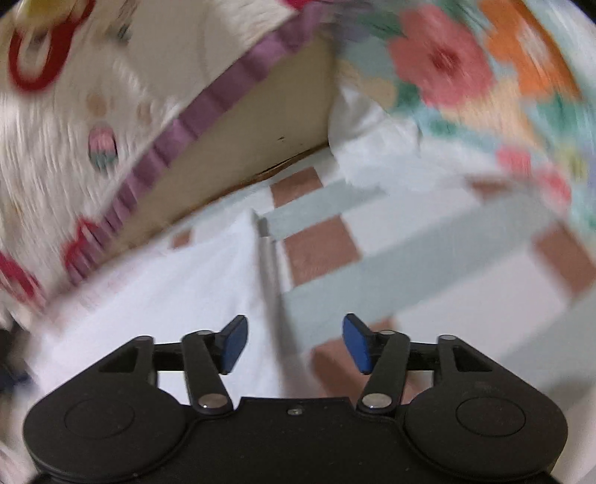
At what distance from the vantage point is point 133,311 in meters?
0.318

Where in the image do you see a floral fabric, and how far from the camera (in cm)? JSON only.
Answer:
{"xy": [465, 75], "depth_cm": 27.0}

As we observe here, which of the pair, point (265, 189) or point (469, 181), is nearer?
point (469, 181)

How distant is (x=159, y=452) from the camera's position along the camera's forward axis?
3.5cm

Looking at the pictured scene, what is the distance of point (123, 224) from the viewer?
1.451 ft

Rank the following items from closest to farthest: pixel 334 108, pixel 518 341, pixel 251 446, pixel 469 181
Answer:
pixel 251 446, pixel 518 341, pixel 469 181, pixel 334 108

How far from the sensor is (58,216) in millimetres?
394

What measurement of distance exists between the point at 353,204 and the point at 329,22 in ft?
0.793

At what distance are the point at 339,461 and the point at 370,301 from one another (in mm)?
170

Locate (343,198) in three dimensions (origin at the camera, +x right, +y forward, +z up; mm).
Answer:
(52, 296, 64)

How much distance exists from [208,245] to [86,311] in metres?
0.288

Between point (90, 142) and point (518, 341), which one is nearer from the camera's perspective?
point (518, 341)

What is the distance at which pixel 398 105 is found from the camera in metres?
0.332

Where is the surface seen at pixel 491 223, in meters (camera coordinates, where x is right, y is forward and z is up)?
(0.169, 0.194, 0.029)

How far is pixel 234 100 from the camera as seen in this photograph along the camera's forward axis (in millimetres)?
326

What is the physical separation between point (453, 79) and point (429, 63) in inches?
1.67

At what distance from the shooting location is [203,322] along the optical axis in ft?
0.836

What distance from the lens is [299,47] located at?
0.280 m
